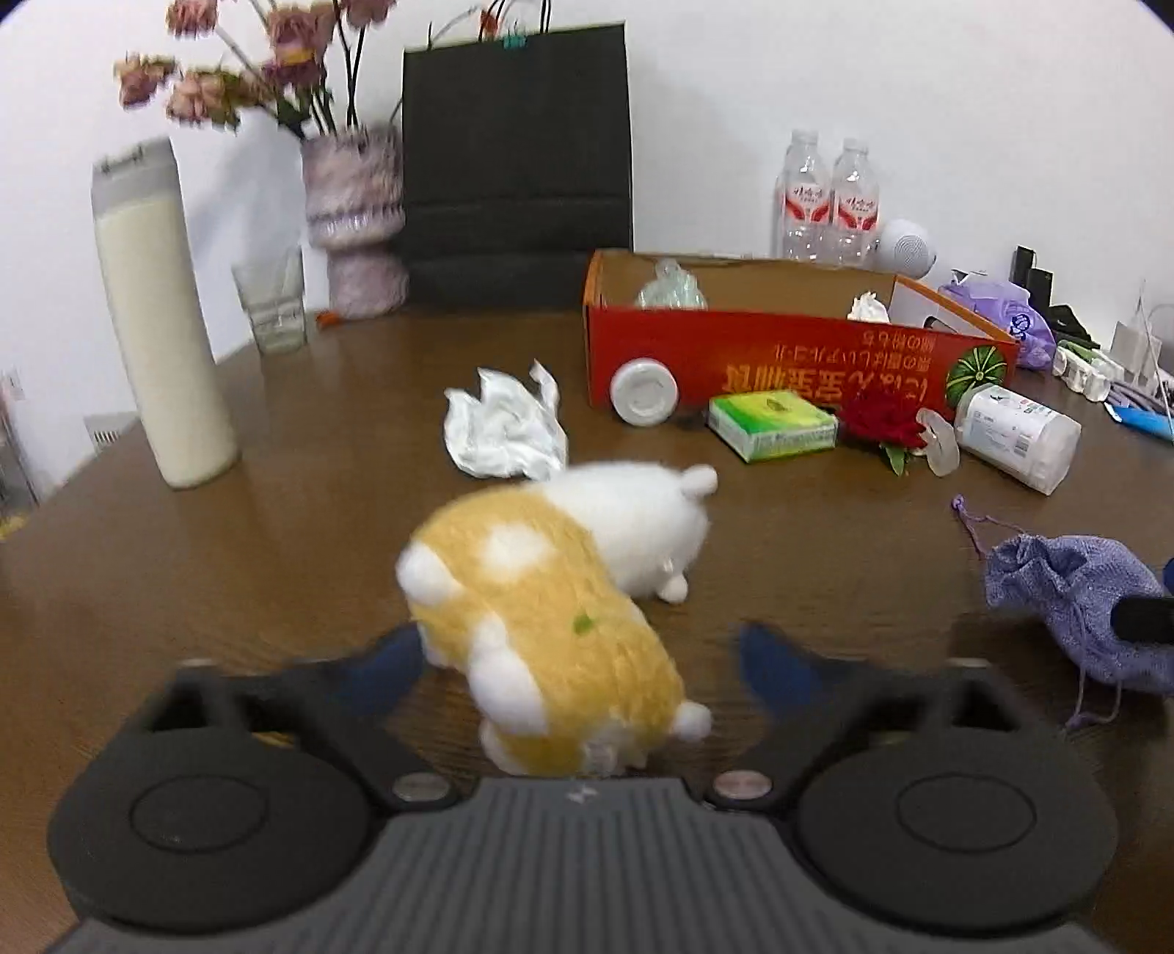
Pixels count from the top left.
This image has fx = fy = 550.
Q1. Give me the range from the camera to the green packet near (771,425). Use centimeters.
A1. 29.6 cm

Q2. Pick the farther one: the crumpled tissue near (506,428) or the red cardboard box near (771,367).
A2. The red cardboard box

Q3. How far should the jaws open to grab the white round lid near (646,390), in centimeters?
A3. 4.2 cm

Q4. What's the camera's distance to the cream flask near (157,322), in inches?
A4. 9.5 in

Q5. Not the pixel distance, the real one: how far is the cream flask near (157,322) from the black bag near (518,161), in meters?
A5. 0.404 m

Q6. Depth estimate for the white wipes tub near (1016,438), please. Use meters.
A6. 0.264 m

